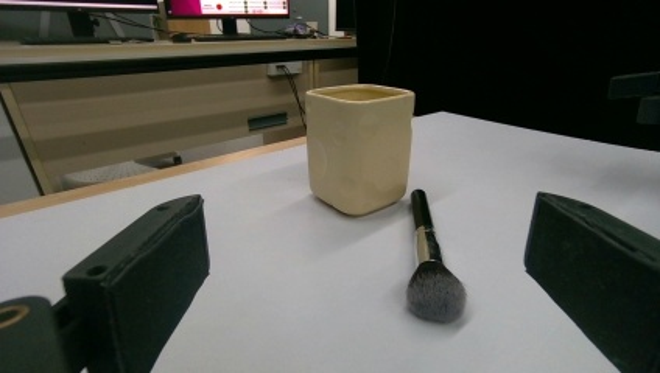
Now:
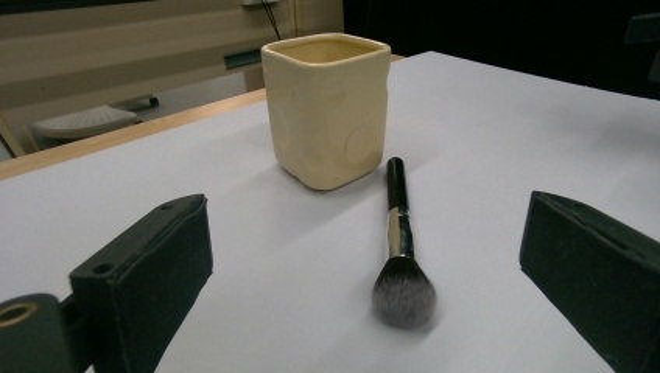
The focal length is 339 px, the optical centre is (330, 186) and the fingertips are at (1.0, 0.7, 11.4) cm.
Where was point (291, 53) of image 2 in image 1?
[331, 95]
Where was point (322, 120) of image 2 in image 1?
[358, 149]
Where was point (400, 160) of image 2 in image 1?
[423, 192]
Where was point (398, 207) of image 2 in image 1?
[424, 225]
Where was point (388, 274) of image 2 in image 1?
[421, 272]
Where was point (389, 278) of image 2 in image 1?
[423, 274]
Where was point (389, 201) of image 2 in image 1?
[415, 223]
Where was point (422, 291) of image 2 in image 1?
[453, 284]
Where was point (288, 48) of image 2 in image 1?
[327, 94]
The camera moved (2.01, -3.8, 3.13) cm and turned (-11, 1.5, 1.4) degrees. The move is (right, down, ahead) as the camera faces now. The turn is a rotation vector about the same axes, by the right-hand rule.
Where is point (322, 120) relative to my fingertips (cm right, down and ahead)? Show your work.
Same point in image 1: (358, 149)
Lens distortion: small
Without the rotation = (358, 149) rotated by (11, -1.5, -1.4) degrees = (348, 80)
Shift in y = 80 - 120 = -40 px
Pixels from centre = 80 - 186 = -106 px
Depth = (focal length * move down - pixels from centre * move ahead) / shift = (339 * (-3.8) - (-106) * 3.13) / (-40) = (-1288.2 - (-331.78)) / (-40) = -956.42 / (-40) = 23.9 cm
Right of the camera = (x - centre x) * depth / focal length = (322 - 330) * 23.9 / 339 = -0.6 cm
Down from the camera = (y - centre y) * depth / focal length = (120 - 186) * 23.9 / 339 = -4.7 cm
Offset = (right, down, depth) - fingertips = (-0.6, -4.7, 23.9) - (1.0, 0.7, 11.4) = (-1.6, -5.4, 12.5) cm
Between the fingers? no
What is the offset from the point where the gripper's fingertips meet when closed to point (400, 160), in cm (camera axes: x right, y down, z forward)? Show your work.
Same point in image 1: (423, 192)
Lens distortion: small
Without the rotation = (423, 192) rotated by (11, -1.5, -1.4) degrees = (414, 124)
Shift in y = 124 - 160 = -36 px
Pixels from centre = 124 - 186 = -62 px
Depth = (focal length * move down - pixels from centre * move ahead) / shift = (339 * (-3.8) - (-62) * 3.13) / (-36) = (-1288.2 - (-194.06)) / (-36) = -1094.14 / (-36) = 30.4 cm
Right of the camera = (x - centre x) * depth / focal length = (400 - 330) * 30.4 / 339 = 6.3 cm
Down from the camera = (y - centre y) * depth / focal length = (160 - 186) * 30.4 / 339 = -2.3 cm
Offset = (right, down, depth) - fingertips = (6.3, -2.3, 30.4) - (1.0, 0.7, 11.4) = (5.3, -3.0, 19.0) cm
Between the fingers? no
